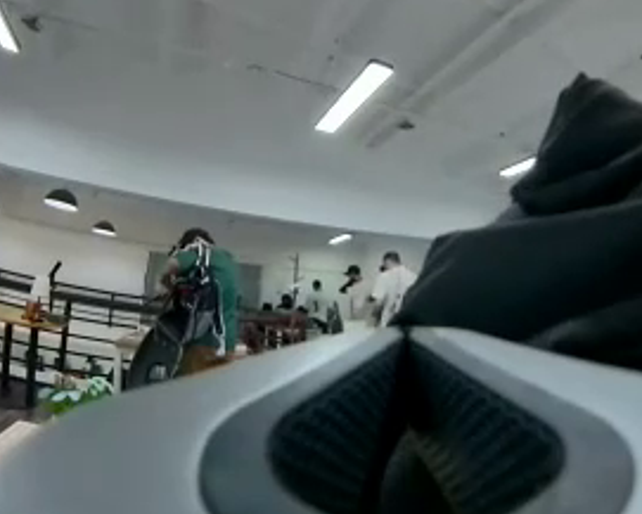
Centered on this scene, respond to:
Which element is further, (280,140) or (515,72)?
(280,140)

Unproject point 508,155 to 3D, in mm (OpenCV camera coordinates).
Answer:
(2664, -1366, 4485)

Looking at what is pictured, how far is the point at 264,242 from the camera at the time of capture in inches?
265.33

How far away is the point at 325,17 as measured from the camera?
2.714 m

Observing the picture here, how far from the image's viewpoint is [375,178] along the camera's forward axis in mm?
4661

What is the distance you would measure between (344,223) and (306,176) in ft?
2.467

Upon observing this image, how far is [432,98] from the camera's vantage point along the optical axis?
341.3cm

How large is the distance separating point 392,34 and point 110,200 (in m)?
5.854

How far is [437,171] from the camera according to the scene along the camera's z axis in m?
5.029

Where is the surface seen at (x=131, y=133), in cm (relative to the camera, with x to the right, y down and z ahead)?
(-213.4, -123.5, 367.0)

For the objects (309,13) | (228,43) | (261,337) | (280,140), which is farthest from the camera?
(261,337)

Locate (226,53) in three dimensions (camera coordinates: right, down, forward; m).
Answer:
(-1.100, -2.101, 3.411)

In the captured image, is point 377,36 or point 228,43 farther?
point 228,43

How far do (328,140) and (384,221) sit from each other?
1.300 meters

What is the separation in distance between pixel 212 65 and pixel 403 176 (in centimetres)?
290.4

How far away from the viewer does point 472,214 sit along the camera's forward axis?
5.182 metres

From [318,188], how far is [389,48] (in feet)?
6.343

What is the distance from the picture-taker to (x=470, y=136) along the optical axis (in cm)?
420.5

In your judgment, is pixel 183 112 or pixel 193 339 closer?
pixel 193 339

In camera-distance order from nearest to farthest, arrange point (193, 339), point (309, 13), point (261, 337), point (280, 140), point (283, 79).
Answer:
point (193, 339) → point (309, 13) → point (283, 79) → point (280, 140) → point (261, 337)

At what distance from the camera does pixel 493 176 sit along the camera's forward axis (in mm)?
5116

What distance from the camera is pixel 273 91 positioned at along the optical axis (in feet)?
13.084

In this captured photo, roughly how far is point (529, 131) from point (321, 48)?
2.871m
